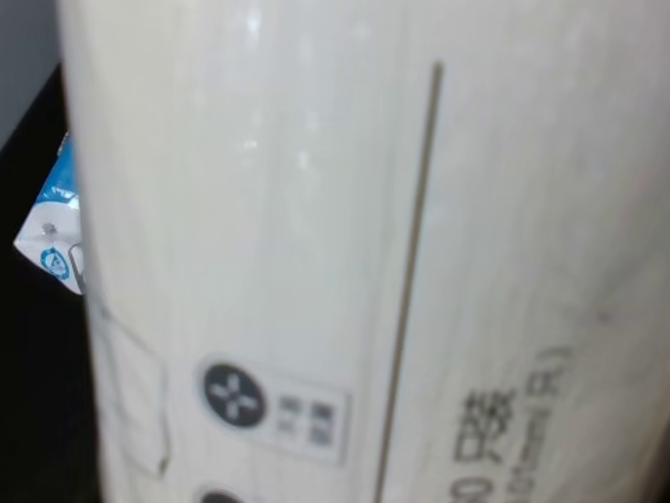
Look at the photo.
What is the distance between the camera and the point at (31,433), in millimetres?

407

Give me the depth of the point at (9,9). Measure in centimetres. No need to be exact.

50

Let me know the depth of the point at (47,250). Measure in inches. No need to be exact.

13

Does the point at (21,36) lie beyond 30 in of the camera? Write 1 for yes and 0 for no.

0

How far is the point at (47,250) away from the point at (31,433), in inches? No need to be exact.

5

